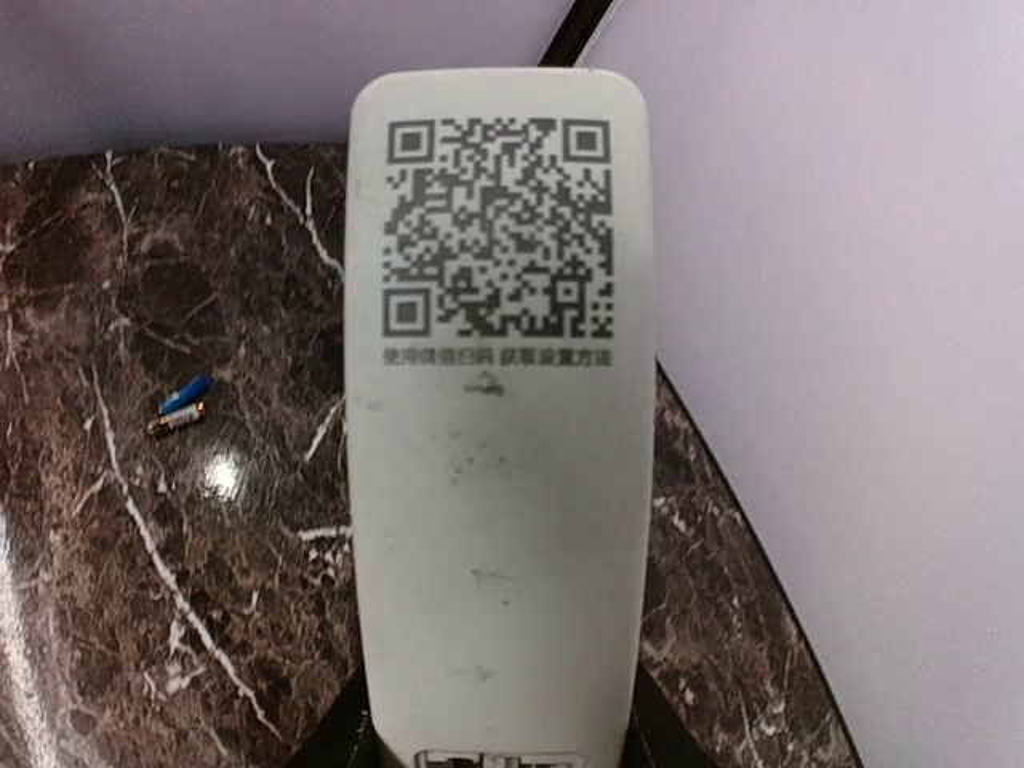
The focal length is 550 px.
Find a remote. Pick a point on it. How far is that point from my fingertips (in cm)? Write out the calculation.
Where the fingertips would meet: at (499, 663), depth ≈ 9.4 cm
Remote: at (500, 239), depth ≈ 5.9 cm
Forward = object depth - fingertip depth = 5.9 - 9.4 = -3.5 cm
Right of the fingertips ≈ 0.0 cm
Down from the fingertips ≈ -6.8 cm
Straight-line distance = √(forward² + right² + down²) = √((-3.5)² + 0.0² + (-6.8)²) = 7.6 cm
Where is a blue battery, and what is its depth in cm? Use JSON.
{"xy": [194, 391], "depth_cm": 34.1}
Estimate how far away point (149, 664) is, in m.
0.24
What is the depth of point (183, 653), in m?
0.26
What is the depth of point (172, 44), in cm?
39.8
